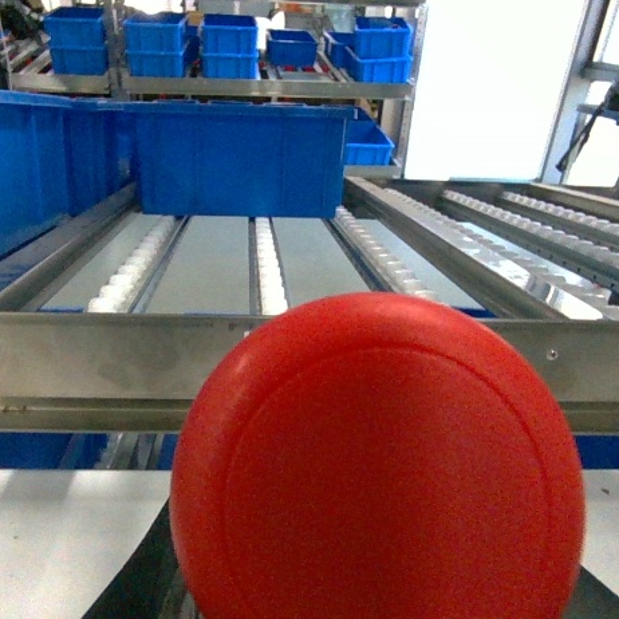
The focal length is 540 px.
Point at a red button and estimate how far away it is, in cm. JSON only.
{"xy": [379, 465], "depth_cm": 6.4}
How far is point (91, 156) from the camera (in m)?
0.837
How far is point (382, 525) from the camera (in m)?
0.064
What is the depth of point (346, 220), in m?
0.894
